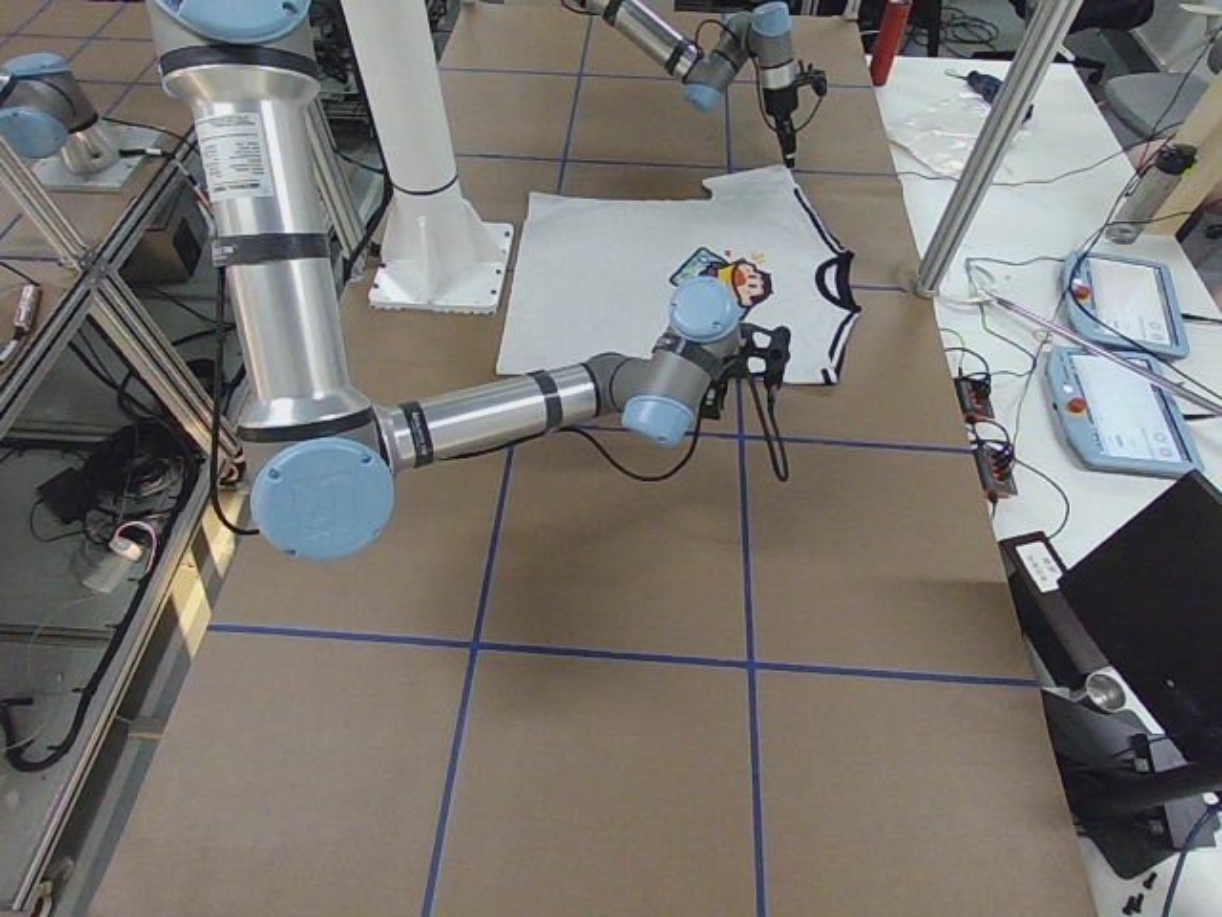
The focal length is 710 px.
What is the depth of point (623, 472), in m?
1.184
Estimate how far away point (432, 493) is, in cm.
116.8
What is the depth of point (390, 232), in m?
1.415
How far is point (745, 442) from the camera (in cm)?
123.3
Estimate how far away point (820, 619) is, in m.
1.044
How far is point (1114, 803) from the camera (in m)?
0.931
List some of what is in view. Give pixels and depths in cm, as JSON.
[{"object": "red cylinder bottle", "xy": [892, 31], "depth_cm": 199.8}, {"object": "black laptop", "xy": [1125, 640], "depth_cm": 93.3}, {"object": "aluminium frame post", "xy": [995, 142], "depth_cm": 115.8}]
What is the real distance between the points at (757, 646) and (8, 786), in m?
1.715
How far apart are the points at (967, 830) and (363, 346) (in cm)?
123.5
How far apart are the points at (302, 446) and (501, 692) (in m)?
0.529
